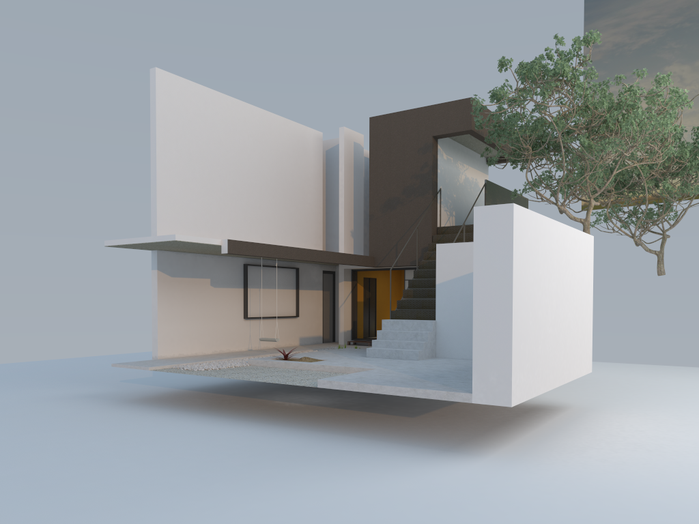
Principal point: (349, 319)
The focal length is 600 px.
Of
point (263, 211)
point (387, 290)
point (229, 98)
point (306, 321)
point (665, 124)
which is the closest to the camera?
point (665, 124)

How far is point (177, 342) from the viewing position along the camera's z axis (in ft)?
41.0

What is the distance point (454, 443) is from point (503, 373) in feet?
4.61

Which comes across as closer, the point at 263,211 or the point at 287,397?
the point at 287,397

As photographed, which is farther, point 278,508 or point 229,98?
point 229,98

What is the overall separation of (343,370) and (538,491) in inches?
191

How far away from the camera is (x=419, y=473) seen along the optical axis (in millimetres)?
6526

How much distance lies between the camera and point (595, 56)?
77.7ft

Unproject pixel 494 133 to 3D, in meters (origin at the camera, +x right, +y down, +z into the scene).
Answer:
(3.25, -4.16, 13.50)

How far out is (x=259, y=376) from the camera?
9815 millimetres

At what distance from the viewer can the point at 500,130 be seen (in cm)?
1231

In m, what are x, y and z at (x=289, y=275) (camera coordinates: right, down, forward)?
(-1.53, -1.12, 15.46)

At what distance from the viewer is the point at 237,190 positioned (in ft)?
45.6

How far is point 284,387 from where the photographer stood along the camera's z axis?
42.9 feet

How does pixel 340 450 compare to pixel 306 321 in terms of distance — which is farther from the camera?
pixel 306 321

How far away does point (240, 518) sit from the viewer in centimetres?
518

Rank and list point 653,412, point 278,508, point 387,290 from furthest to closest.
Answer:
point 387,290, point 653,412, point 278,508

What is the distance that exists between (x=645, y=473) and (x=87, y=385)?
11.3 m

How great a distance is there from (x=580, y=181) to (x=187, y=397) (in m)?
9.22

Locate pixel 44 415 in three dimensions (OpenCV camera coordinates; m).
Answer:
(-4.94, 1.57, 9.77)

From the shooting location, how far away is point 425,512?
5328mm

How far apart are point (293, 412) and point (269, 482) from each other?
389cm

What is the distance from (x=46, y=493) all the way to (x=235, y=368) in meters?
5.20
